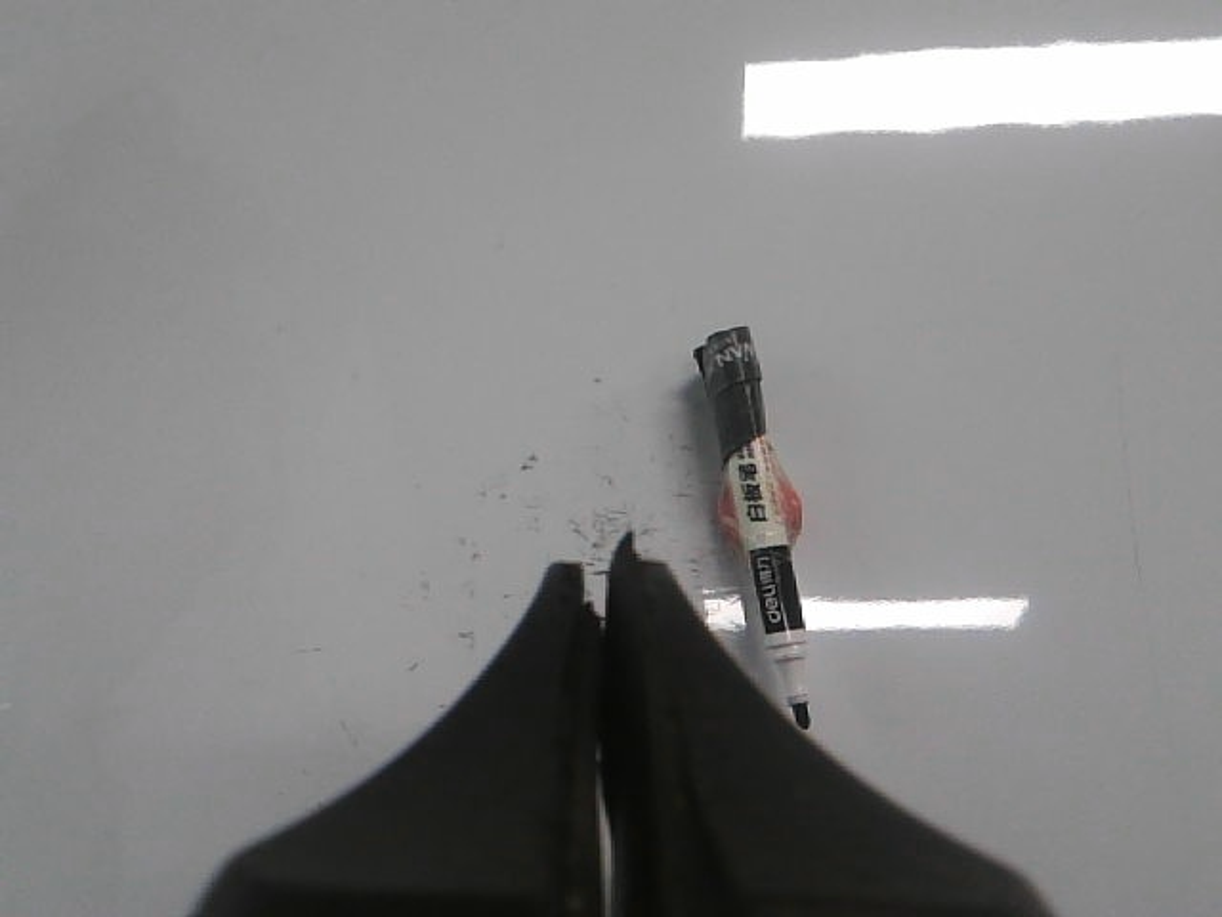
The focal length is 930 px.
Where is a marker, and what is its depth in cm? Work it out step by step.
Location: (760, 505)
Edge pixels: (708, 339), (805, 663)
Size in the image = sqrt((805 - 708)^2 + (663 - 339)^2) = 338 px
Physical size ≈ 11.5 cm
Distance from the camera = focal length * physical size / size in the image = 930 * 11.5 / 338 = 31.6 cm
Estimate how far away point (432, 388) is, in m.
0.36
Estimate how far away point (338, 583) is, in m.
0.34
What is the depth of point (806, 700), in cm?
32.1
